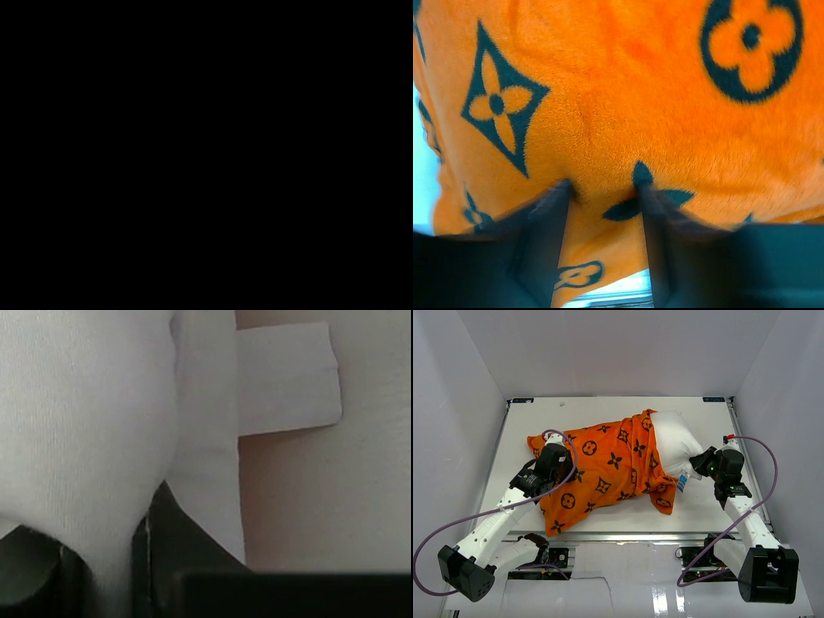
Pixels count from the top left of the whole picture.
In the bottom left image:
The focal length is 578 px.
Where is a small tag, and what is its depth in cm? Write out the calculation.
Position in the image: (286, 378)
Opposite edges: (280, 324), (291, 430)
Size in pixels = √((291 − 280)² + (430 − 324)²) = 107 px
Real size ≈ 4.7 cm
Distance from the camera = focal length × real size / size in pixels = 578 × 4.7 / 107 = 25.4 cm
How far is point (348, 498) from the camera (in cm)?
23.7
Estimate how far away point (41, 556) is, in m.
0.083
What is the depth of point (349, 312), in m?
0.248
